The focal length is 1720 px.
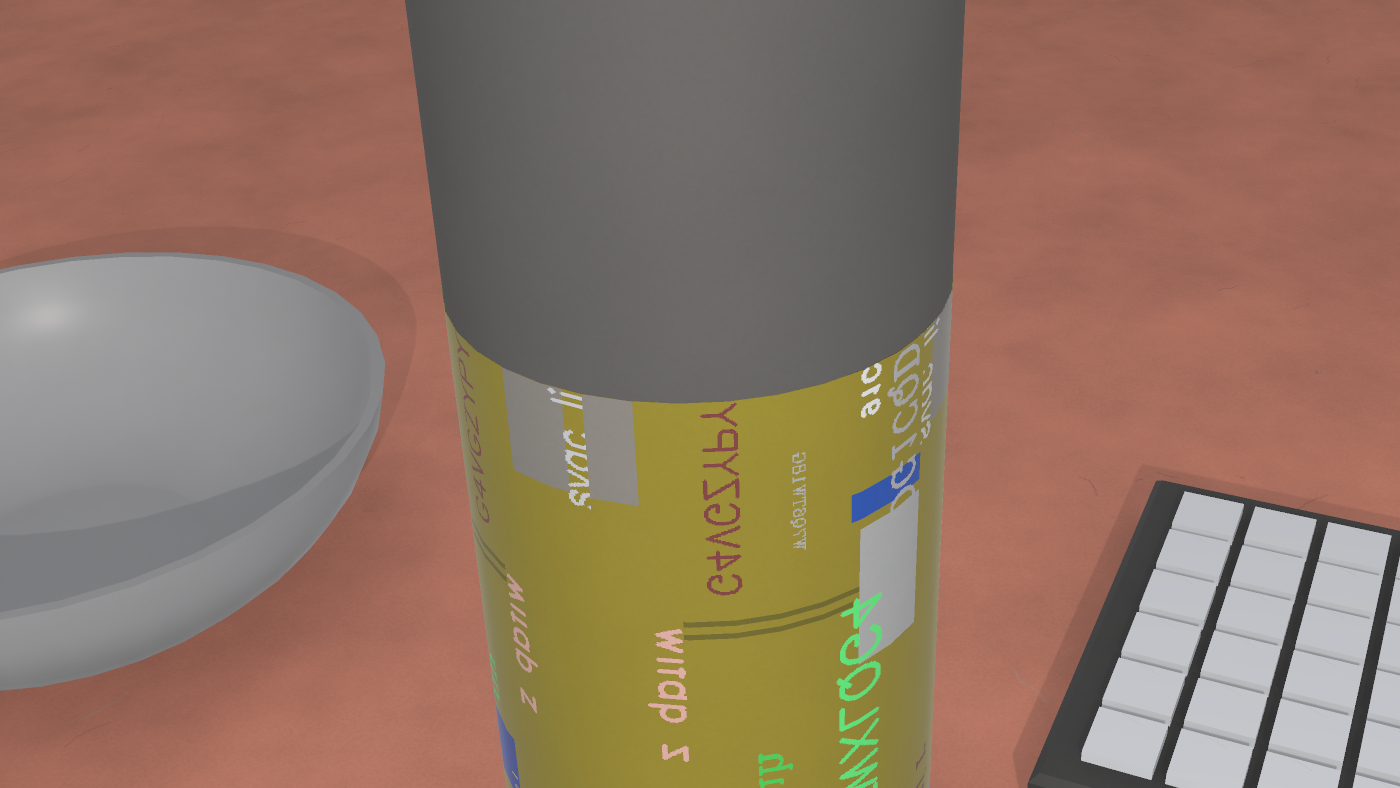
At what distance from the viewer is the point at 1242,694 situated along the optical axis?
403 millimetres

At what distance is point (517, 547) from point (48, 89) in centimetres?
61.9

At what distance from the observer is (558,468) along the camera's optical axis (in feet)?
0.899

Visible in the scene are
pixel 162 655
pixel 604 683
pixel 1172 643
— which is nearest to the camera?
pixel 604 683

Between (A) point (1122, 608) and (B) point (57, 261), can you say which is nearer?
(A) point (1122, 608)

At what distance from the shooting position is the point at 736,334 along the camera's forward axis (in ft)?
0.835

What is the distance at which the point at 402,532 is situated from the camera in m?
0.499

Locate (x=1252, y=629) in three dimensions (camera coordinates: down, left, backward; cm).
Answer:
(5.8, -13.6, -42.3)

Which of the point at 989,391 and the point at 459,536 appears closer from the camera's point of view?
the point at 459,536

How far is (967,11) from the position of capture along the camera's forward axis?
86.4 cm

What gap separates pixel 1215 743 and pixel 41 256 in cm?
48.0

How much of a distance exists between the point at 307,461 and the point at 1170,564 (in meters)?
0.245

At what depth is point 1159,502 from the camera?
1.557 feet

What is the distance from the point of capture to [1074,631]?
0.451 m

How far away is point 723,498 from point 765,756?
5.6 centimetres

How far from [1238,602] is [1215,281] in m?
0.208

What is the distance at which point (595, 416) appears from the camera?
0.869 feet

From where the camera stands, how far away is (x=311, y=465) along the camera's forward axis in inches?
19.66

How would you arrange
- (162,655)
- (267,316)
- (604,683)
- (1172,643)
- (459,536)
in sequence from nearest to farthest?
(604,683) → (1172,643) → (162,655) → (459,536) → (267,316)

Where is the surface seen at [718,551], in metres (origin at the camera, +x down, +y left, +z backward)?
(0.025, -0.003, -0.275)

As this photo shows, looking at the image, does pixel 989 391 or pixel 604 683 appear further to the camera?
pixel 989 391

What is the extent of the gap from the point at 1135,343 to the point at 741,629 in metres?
0.329

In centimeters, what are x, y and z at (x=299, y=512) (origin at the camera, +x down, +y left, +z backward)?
(2.9, 9.9, -42.2)
